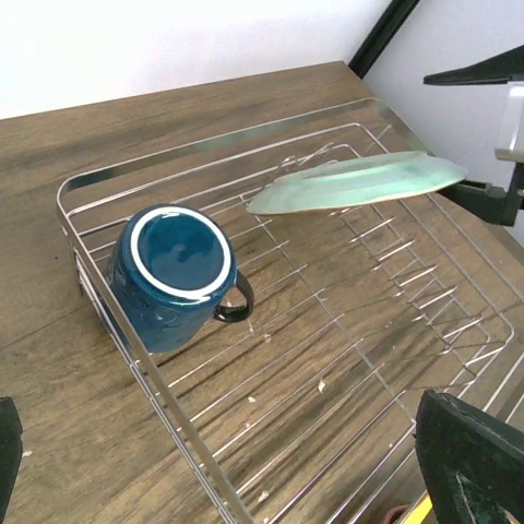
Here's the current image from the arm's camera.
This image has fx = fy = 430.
Input: If the left half of the photo were blacked out, could you still see the mug at (177, 273)?
Output: No
Input: If this photo were printed and then turned round through a full circle, which side would the plate at (358, 183) be on, left or right?
Output: Right
